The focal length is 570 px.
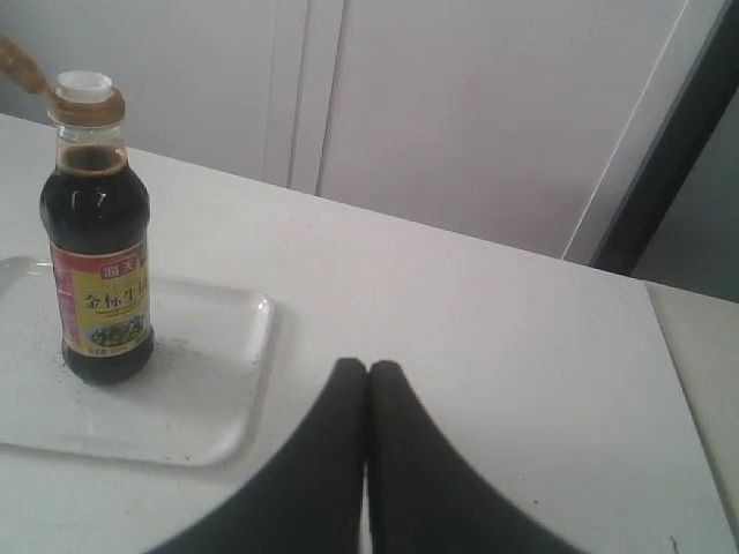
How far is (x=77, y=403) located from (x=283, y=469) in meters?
0.42

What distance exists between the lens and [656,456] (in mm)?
489

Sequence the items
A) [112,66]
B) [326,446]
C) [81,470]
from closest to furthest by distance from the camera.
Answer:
1. [326,446]
2. [81,470]
3. [112,66]

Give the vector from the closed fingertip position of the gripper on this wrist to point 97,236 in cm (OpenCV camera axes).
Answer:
(-17.3, -4.2, 24.8)

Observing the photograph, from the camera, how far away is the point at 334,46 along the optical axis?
1.09 meters

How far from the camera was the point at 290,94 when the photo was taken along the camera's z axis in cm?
116.0

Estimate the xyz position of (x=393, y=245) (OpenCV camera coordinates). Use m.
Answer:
(0.030, -0.008, 0.681)

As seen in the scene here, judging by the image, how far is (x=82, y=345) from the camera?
420 millimetres

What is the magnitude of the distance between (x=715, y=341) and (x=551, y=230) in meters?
0.54

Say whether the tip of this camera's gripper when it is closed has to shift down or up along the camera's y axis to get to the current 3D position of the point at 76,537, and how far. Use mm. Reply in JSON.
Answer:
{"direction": "down", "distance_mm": 147}

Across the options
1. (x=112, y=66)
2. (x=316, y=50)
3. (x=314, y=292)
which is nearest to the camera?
(x=314, y=292)

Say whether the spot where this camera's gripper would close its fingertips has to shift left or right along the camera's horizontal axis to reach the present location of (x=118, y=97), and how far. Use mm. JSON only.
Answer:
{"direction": "left", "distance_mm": 152}

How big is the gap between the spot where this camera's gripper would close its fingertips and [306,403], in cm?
36.7

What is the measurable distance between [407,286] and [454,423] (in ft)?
0.58

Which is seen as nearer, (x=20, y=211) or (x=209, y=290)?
(x=209, y=290)

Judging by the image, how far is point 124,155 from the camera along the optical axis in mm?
371

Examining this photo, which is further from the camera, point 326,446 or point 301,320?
point 301,320

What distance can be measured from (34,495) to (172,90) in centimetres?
99.6

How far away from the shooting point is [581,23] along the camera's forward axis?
0.94 meters

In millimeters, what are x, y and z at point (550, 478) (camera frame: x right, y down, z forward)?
(144, 179, 453)

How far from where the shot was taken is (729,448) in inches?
20.18

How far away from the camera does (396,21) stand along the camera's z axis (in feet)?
3.30

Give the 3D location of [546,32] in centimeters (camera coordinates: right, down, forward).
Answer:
(29.9, -36.7, 95.9)

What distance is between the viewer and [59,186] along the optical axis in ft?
1.17

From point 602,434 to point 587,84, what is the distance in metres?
0.69

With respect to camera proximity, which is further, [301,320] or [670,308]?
[670,308]
